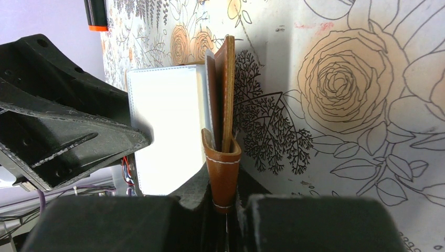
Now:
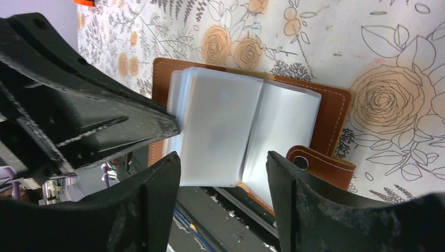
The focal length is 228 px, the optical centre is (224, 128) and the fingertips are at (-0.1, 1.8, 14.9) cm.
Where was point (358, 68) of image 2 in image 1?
[304, 42]
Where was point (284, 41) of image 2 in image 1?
[229, 26]
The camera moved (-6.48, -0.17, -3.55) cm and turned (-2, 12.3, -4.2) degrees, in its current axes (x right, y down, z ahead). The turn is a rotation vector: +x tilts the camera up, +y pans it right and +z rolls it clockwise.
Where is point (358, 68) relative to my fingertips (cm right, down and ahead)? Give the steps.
Match in image 1: (304, 42)
Lens distortion: small
With the camera's turn undone = (304, 42) rotated by (2, -12.3, 4.2) degrees = (259, 42)
Parallax in x = 259 - 358 = -99 px
Pixels from centre = 259 - 224 = 35 px
Depth = (focal length * move right - pixels from centre * move ahead) / parallax = (228 * (-6.48) - 35 * (-3.55)) / (-99) = (-1477.44 - (-124.25)) / (-99) = -1353.19 / (-99) = 13.7 cm
Right of the camera ~ 8.2 cm
Down from the camera ~ -3.7 cm
From the fingertips = (right, down, depth) - fingertips = (8.2, -3.7, 13.7) - (-0.1, 1.8, 14.9) = (8.3, -5.5, -1.2) cm
Between the fingers? no
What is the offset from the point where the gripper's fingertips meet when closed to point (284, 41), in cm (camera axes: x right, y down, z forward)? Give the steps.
Match in image 1: (229, 26)
Lens distortion: small
With the camera's turn undone = (229, 26) rotated by (2, -12.3, 4.2) degrees = (187, 13)
Parallax in x = 187 - 284 = -97 px
Pixels from centre = 187 - 224 = -37 px
Depth = (focal length * move right - pixels from centre * move ahead) / parallax = (228 * (-6.48) - (-37) * (-3.55)) / (-97) = (-1477.44 - 131.35) / (-97) = -1608.79 / (-97) = 16.6 cm
Right of the camera = (x - centre x) * depth / focal length = (284 - 224) * 16.6 / 228 = 4.4 cm
Down from the camera = (y - centre y) * depth / focal length = (41 - 128) * 16.6 / 228 = -6.3 cm
From the fingertips = (right, down, depth) - fingertips = (4.4, -6.3, 16.6) - (-0.1, 1.8, 14.9) = (4.5, -8.1, 1.7) cm
Between the fingers? no
